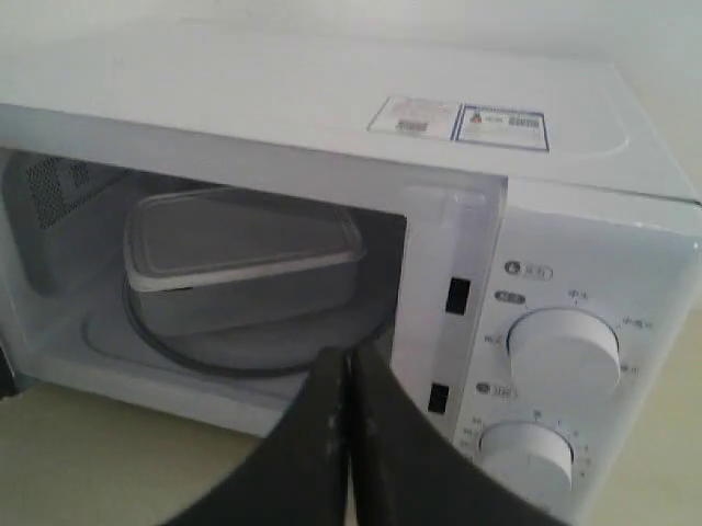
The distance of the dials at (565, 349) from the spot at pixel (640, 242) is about 2.1 in.
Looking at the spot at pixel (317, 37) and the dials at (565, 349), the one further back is the spot at pixel (317, 37).
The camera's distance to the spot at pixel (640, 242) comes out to 8.5 in.
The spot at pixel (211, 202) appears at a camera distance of 20.2 in.
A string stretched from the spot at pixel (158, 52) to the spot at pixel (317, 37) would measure 5.9 in.
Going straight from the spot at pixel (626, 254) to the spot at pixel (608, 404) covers 3.3 in.
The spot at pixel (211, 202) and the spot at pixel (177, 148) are 9.0 in apart.
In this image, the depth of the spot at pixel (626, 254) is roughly 8.6 in.
